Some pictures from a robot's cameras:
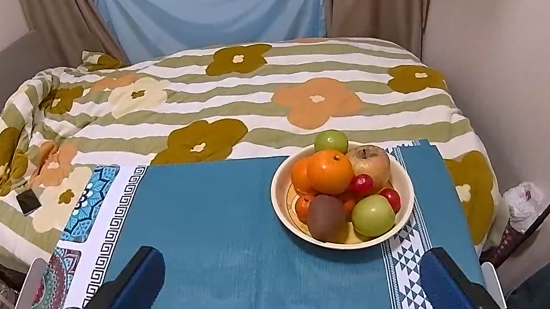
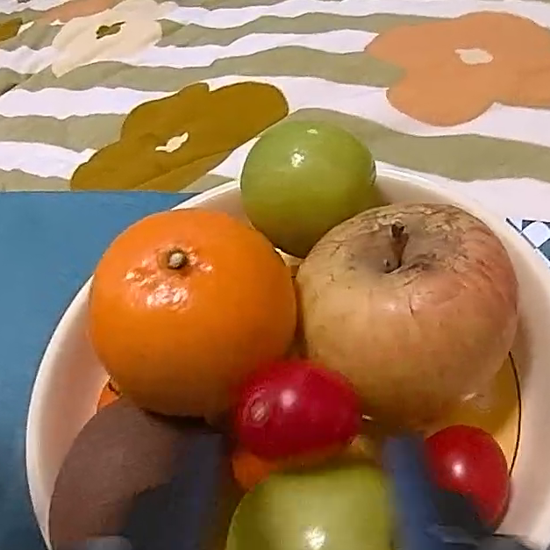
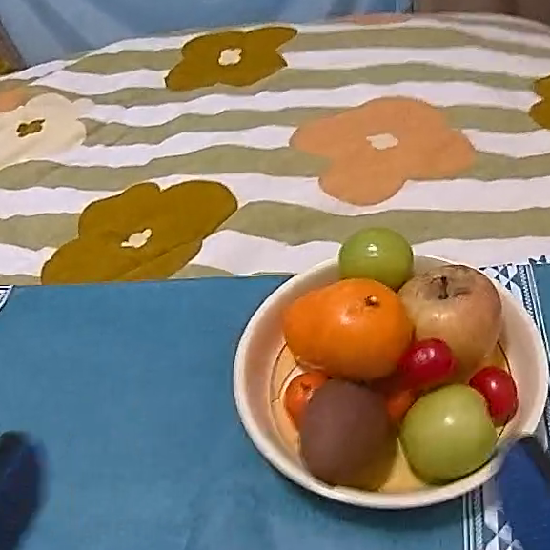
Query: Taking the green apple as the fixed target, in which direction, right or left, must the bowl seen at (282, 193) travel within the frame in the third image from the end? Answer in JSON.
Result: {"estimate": "right"}
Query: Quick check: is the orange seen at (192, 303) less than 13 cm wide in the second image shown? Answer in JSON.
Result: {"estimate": true}
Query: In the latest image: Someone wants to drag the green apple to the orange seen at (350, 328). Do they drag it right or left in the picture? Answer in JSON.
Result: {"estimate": "left"}
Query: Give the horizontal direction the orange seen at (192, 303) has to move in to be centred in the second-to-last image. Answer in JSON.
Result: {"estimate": "right"}
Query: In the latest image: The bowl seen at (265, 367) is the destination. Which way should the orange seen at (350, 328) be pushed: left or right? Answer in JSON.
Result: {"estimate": "left"}
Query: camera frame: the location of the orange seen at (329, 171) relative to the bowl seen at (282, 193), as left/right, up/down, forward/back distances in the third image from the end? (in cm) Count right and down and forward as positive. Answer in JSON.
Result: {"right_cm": 6, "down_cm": -3, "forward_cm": -7}
